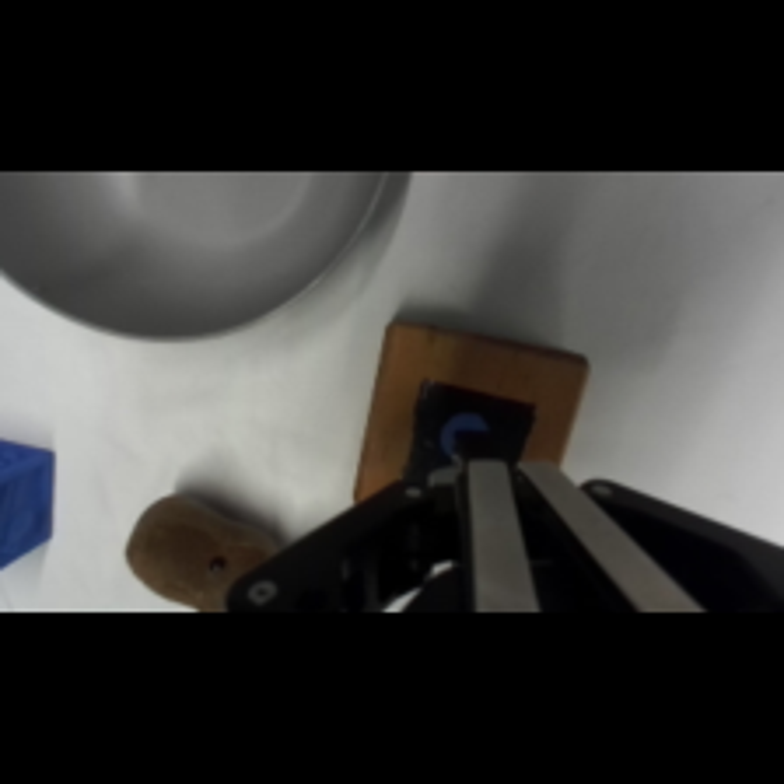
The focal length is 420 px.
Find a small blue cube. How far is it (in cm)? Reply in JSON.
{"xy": [26, 474], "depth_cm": 22.4}
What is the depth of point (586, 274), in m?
0.204
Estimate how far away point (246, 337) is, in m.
0.219
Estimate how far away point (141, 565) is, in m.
0.191
